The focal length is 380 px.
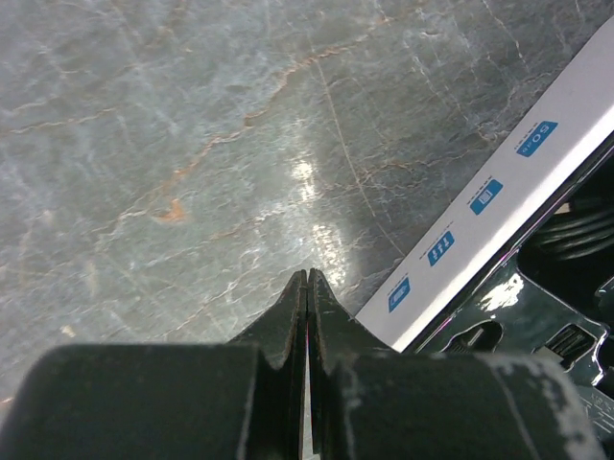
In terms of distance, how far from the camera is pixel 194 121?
0.19m

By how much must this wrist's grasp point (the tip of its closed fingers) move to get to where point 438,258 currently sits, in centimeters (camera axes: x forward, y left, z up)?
(1.7, -5.8, 0.7)

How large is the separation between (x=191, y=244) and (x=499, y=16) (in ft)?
0.63

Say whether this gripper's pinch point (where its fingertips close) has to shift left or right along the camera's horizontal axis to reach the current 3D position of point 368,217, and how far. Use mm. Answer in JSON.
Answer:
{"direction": "right", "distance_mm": 32}

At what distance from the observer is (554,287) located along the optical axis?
0.497ft

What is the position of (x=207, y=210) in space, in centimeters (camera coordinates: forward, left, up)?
(21.1, 5.9, 1.2)

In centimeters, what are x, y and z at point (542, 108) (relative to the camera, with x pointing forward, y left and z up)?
(16.1, -9.9, 5.3)

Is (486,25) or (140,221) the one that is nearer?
(486,25)

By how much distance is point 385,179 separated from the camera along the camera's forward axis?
19.3cm

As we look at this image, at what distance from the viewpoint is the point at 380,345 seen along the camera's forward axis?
3.24 inches

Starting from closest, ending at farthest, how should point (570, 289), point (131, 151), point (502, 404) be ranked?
point (502, 404), point (570, 289), point (131, 151)

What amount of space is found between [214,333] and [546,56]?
9.16 inches

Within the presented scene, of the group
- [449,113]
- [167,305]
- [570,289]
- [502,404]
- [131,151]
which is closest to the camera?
[502,404]

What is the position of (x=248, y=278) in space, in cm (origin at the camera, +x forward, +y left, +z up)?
(22.4, 3.8, -2.8)

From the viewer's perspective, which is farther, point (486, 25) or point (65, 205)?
point (65, 205)

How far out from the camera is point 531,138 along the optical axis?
154mm

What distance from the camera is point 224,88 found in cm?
18.6

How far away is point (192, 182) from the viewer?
206mm

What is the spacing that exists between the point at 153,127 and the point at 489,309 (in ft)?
0.61

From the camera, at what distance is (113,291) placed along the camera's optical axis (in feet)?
0.79

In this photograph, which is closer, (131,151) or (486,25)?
(486,25)

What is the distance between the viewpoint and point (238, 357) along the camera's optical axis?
3.4 centimetres

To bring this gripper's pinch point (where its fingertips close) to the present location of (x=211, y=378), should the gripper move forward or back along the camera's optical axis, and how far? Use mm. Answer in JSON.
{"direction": "back", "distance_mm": 117}

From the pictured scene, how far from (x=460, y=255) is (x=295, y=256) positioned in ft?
0.31

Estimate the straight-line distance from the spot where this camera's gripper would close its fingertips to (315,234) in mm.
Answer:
61

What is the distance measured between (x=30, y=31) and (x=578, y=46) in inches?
10.25

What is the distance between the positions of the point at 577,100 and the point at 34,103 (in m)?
0.26
